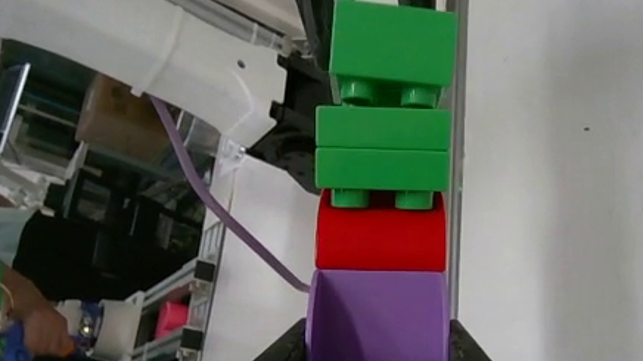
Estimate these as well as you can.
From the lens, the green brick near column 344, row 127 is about 13.5 centimetres away.
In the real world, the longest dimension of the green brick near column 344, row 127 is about 3.1 centimetres.
